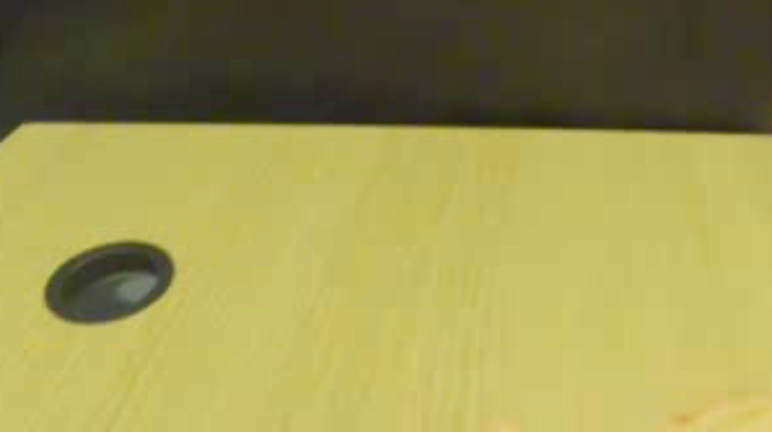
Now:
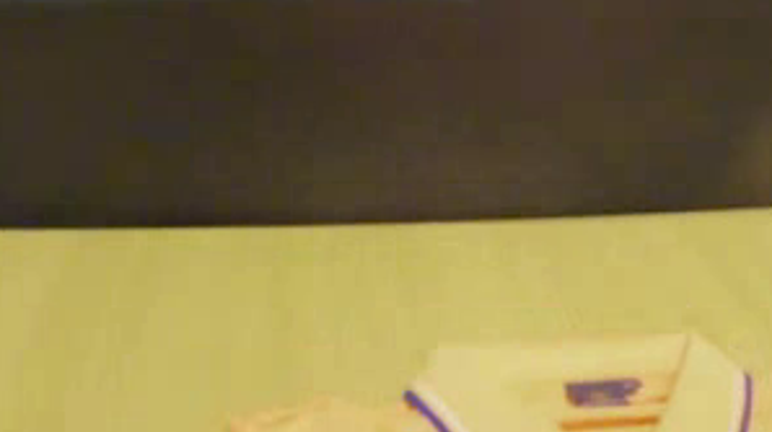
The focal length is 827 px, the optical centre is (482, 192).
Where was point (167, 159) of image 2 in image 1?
[542, 36]
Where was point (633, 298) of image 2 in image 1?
out of view
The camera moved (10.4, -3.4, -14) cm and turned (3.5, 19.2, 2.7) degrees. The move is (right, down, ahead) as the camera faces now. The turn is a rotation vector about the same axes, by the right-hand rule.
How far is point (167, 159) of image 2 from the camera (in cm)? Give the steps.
In image 1: (542, 36)
Lens distortion: too large to triangulate
Depth ≈ 52.3 cm
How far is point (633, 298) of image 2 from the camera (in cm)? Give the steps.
In image 1: out of view, so can't triangulate
Depth ≈ 49.4 cm
